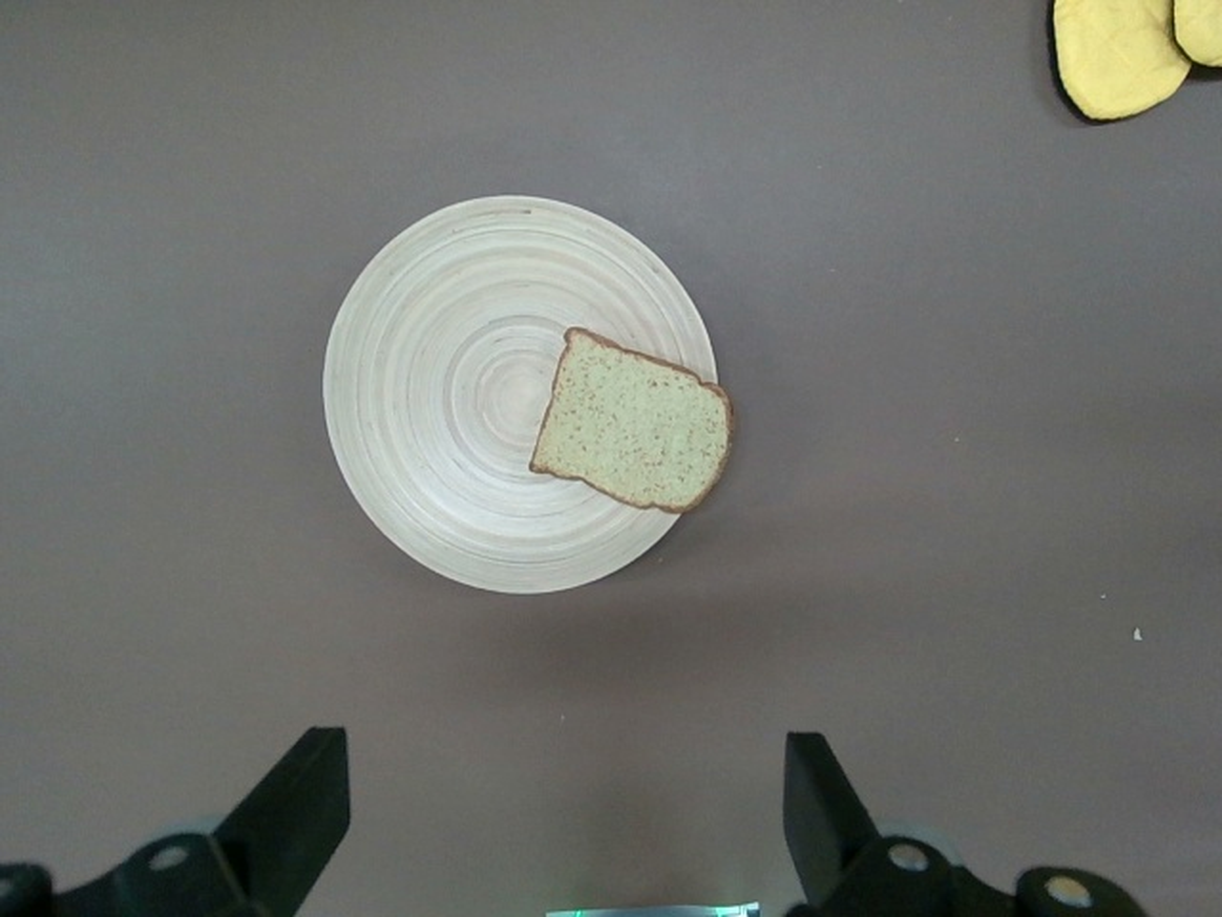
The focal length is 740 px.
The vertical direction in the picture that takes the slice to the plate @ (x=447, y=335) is down.
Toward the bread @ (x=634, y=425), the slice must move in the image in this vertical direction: down.
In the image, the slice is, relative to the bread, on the right.
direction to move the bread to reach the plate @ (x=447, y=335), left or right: left
